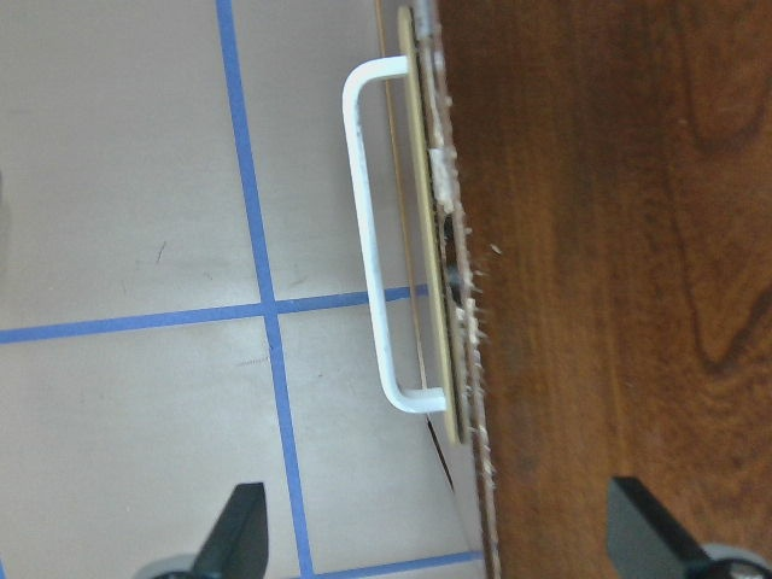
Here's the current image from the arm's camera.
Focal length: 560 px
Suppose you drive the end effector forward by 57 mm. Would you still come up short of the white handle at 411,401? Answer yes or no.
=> yes
